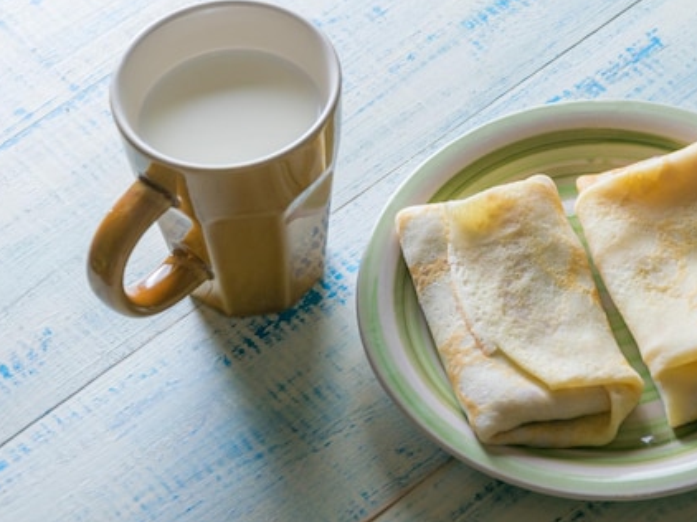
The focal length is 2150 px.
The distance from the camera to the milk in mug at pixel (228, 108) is 84 cm.
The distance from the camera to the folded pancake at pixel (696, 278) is 86 cm.
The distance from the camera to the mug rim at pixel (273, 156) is 80 cm.
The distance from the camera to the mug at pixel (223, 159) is 82 cm.
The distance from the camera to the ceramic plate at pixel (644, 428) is 85 cm.
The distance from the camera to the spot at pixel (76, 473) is 87 cm.
